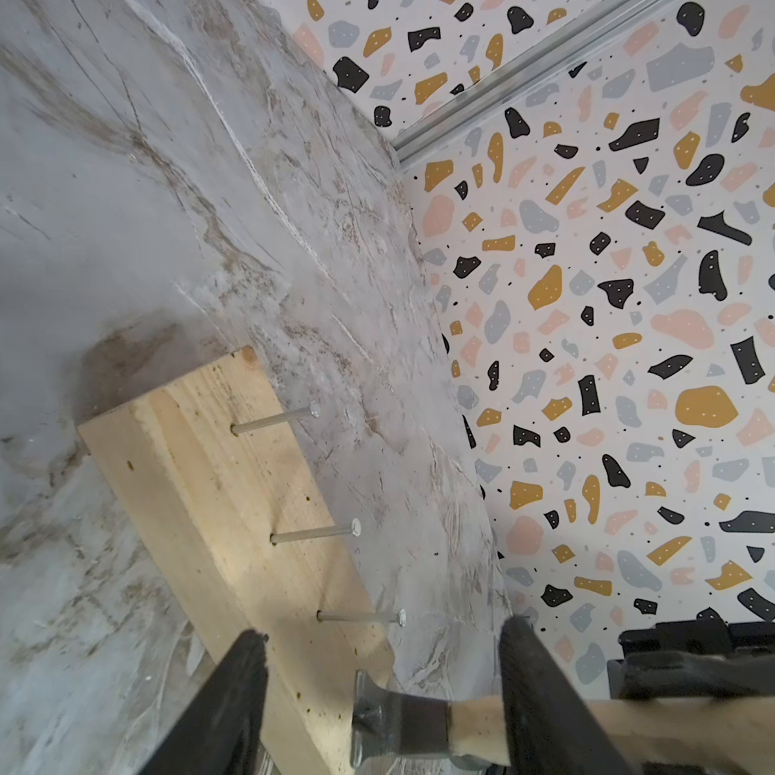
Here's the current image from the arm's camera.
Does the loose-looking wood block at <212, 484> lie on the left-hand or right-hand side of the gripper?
left

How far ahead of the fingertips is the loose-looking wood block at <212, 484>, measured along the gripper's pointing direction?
87 millimeters

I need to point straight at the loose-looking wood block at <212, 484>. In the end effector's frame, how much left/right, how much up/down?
66 millimeters to the left and 23 millimeters down

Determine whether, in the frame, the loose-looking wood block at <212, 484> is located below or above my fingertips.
above

